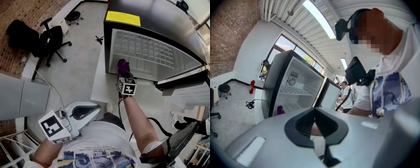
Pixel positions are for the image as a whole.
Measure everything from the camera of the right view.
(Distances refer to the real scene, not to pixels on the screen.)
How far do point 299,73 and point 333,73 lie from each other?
165.92 inches

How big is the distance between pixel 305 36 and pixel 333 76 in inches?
134.66

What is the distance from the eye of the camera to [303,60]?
0.247 meters

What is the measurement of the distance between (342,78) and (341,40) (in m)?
2.873

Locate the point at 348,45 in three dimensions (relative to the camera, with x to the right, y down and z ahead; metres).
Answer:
(1.035, -1.171, 1.249)

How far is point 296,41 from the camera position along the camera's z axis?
1.951m

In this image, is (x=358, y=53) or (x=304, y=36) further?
(x=304, y=36)

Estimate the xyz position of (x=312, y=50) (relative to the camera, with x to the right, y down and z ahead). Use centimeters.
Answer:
(-12.0, -172.3, 248.3)

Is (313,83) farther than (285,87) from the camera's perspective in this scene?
Yes

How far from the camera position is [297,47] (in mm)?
2269

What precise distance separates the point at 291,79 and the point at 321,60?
310.3 centimetres

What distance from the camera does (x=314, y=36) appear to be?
1.651 m

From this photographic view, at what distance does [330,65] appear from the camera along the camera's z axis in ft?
12.532

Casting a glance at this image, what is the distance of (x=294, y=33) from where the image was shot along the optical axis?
62.55 inches

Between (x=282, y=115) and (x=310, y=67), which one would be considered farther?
(x=310, y=67)

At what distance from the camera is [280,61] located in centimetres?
21.5

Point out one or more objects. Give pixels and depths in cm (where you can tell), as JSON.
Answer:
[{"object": "fridge", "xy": [293, 87]}, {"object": "cloth", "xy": [280, 109], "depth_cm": 30.5}]

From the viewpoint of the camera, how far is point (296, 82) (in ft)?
1.638
